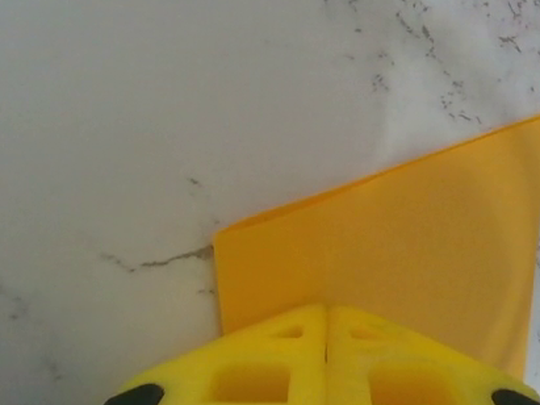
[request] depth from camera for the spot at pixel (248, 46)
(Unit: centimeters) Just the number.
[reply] 7.1
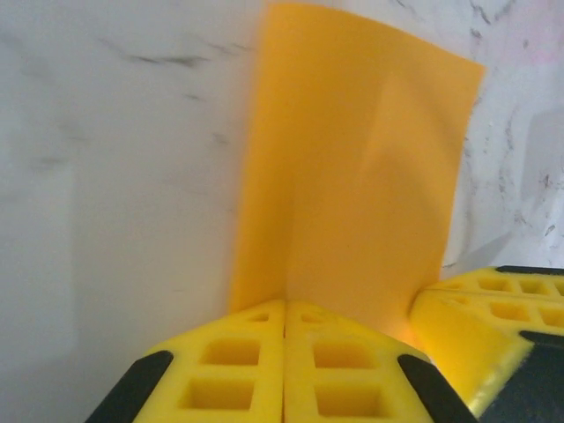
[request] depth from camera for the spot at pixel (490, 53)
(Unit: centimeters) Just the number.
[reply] 12.3
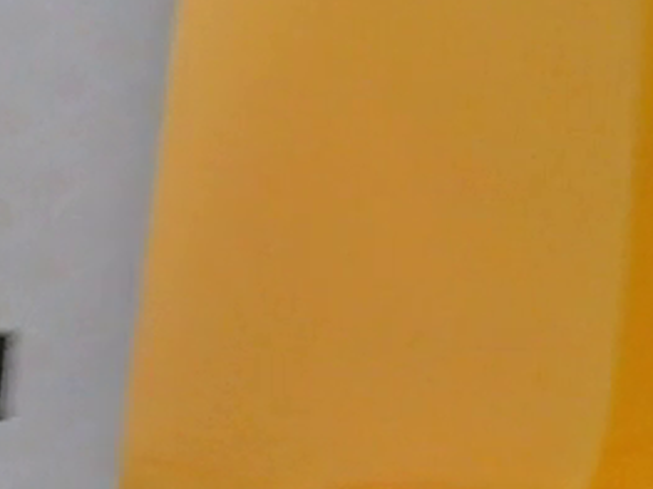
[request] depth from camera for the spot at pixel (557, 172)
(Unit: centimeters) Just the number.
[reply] 12.1
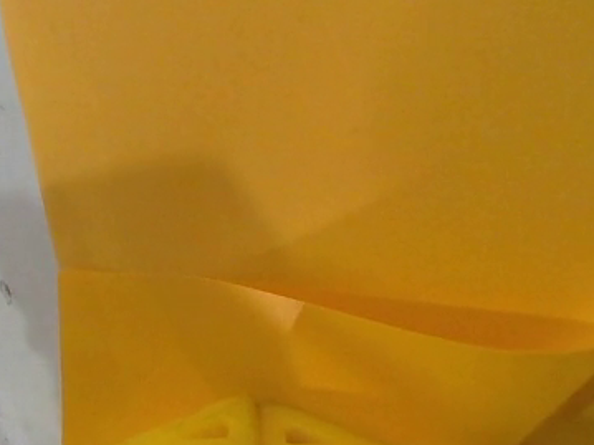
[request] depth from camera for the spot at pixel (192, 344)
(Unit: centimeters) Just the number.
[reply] 10.0
